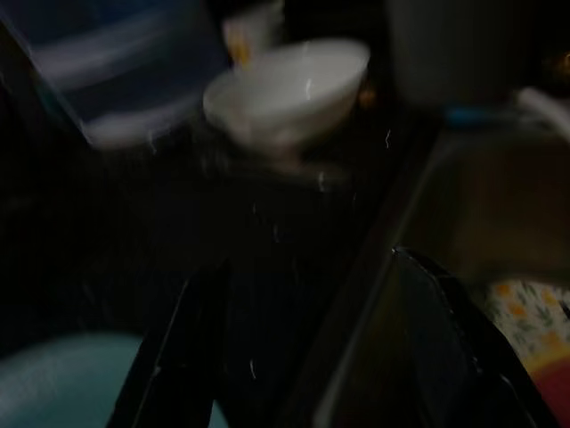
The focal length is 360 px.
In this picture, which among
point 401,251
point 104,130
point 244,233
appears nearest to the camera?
point 401,251

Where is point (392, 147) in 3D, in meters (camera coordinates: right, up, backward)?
(0.092, 0.052, -0.306)

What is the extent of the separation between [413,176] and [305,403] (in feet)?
0.656

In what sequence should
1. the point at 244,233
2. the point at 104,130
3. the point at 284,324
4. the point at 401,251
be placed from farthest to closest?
the point at 104,130
the point at 244,233
the point at 284,324
the point at 401,251

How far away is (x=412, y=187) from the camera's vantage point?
296 millimetres

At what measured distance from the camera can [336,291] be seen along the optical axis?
21.4cm

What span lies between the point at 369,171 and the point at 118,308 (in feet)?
0.680

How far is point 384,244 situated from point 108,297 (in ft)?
0.639

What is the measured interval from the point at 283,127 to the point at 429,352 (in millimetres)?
238

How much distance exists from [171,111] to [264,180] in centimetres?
23.4

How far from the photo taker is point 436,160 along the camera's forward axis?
32.2 centimetres

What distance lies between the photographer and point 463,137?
1.069ft

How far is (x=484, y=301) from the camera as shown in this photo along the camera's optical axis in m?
0.377

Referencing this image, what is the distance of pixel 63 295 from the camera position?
26.2 cm

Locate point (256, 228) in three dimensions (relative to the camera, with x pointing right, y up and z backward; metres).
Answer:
(-0.020, -0.015, -0.265)

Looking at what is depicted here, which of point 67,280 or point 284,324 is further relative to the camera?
point 67,280

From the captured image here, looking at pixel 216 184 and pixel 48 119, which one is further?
pixel 48 119

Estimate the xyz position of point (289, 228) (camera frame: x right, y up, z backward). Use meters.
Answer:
(0.004, -0.015, -0.256)

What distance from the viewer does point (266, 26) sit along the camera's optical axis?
427 millimetres

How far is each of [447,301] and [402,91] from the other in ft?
0.939

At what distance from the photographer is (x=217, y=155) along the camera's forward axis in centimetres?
36.3

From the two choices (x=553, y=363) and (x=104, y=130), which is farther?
(x=104, y=130)

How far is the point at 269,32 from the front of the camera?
1.401 feet
